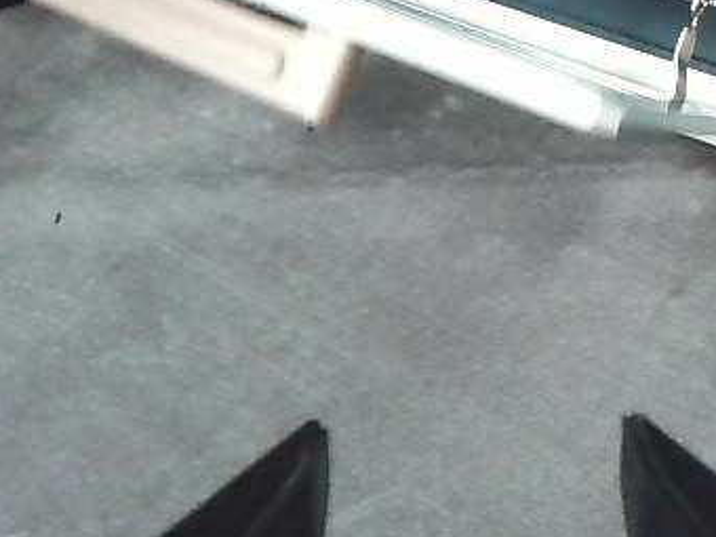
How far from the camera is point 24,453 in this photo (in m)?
0.40

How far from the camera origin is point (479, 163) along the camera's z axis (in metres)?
0.42

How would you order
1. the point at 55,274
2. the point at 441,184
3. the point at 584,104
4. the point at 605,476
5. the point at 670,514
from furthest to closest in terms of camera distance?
1. the point at 55,274
2. the point at 441,184
3. the point at 605,476
4. the point at 584,104
5. the point at 670,514

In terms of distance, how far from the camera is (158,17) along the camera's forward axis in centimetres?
32.7

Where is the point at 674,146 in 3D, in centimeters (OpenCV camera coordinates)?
(13.7, -5.3, 39.7)

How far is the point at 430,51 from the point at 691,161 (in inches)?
6.44

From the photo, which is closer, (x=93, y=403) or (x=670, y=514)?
(x=670, y=514)

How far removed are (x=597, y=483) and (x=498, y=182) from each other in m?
0.14

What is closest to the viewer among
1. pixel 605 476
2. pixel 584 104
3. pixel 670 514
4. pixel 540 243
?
pixel 670 514

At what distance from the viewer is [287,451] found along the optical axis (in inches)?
4.48

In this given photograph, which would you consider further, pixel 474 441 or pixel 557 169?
pixel 557 169

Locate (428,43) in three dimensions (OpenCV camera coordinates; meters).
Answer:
(0.021, -0.068, 0.284)

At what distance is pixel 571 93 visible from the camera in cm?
26.5

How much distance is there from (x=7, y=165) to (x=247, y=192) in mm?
133

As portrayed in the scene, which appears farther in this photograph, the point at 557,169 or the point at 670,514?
the point at 557,169

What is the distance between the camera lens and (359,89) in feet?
1.52

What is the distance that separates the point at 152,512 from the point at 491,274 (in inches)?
6.25

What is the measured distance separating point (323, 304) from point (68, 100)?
200mm

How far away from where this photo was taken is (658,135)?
402 millimetres

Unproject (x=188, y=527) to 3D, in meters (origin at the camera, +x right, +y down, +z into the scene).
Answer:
(-0.016, 0.025, 0.097)

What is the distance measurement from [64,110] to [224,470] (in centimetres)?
22.8

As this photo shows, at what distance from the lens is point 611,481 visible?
1.088ft

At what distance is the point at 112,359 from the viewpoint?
41.6cm
